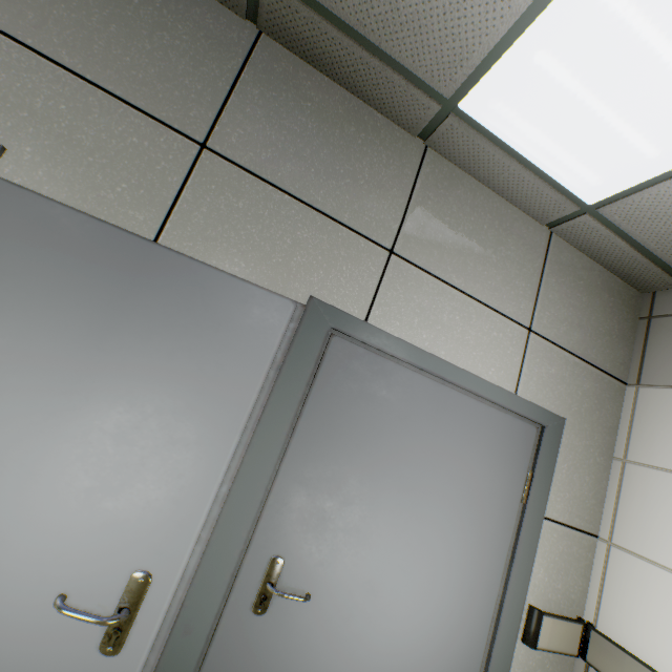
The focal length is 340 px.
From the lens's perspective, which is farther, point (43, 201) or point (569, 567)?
point (569, 567)

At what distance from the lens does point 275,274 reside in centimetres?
155

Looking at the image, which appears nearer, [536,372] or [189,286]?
[189,286]

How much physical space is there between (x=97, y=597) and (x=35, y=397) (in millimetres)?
630

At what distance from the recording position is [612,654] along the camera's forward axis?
1.77 meters

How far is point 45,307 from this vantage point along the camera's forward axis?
1.09 metres

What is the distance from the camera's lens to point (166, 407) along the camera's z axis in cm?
111

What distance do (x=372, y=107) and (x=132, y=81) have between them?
113 centimetres

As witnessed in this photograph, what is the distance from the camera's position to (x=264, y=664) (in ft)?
4.53

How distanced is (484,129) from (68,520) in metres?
2.34

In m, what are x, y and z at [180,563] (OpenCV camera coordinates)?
(-0.48, 0.71, 1.04)

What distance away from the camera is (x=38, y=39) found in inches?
52.1

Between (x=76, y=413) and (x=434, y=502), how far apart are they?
158 centimetres

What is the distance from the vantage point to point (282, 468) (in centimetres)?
147

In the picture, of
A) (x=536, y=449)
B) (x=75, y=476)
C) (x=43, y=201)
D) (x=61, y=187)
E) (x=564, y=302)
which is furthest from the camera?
(x=564, y=302)

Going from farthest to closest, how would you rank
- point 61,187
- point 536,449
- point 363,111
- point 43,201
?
point 536,449
point 363,111
point 61,187
point 43,201

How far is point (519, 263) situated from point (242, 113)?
1738mm

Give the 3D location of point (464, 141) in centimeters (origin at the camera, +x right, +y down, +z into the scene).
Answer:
(68, -104, 179)

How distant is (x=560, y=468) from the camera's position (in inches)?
79.7

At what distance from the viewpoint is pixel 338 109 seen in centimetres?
174

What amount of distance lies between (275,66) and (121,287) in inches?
52.3

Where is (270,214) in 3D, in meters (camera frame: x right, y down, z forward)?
(-0.31, -0.57, 1.57)

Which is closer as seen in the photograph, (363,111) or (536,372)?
(363,111)
